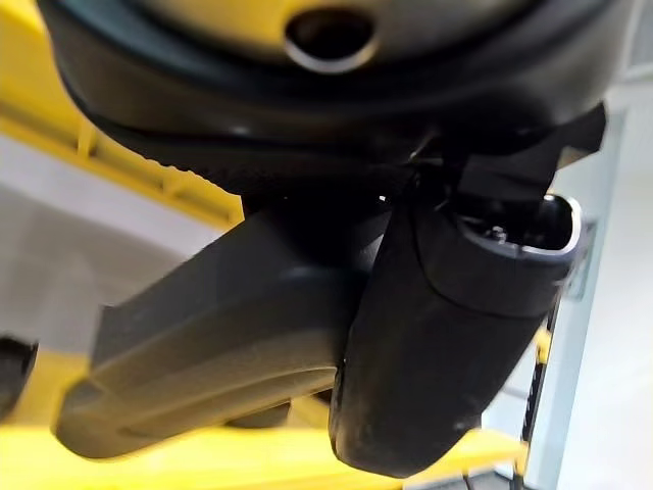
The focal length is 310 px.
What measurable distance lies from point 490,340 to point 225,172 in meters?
0.07

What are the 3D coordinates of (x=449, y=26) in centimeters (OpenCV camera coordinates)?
(1.5, -3.2, 4.2)

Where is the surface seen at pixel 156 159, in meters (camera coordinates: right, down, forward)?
(-0.037, -0.021, 0.064)

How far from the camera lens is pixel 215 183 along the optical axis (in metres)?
0.08

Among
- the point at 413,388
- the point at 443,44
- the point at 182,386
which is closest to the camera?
the point at 443,44

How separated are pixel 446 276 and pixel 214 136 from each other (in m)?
0.05

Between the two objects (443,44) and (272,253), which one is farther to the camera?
(272,253)

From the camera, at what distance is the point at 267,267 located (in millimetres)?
83

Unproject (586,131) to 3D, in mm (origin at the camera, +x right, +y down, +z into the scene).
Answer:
(44, -23, 54)

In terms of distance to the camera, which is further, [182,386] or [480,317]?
[182,386]

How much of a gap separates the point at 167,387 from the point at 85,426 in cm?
6.2

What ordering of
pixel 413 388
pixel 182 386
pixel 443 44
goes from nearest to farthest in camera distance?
pixel 443 44 < pixel 413 388 < pixel 182 386

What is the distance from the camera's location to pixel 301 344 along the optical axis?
89 mm

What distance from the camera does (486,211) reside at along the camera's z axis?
0.194ft

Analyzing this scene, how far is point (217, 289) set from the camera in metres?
0.09

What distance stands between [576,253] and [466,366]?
33 millimetres

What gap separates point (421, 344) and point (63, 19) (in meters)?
0.08

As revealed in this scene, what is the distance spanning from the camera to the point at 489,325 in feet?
0.21

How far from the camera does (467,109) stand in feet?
0.16

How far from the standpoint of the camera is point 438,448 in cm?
8.8

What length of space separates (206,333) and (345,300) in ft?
0.14

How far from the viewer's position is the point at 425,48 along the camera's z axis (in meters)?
0.04

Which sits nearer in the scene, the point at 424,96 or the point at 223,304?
the point at 424,96
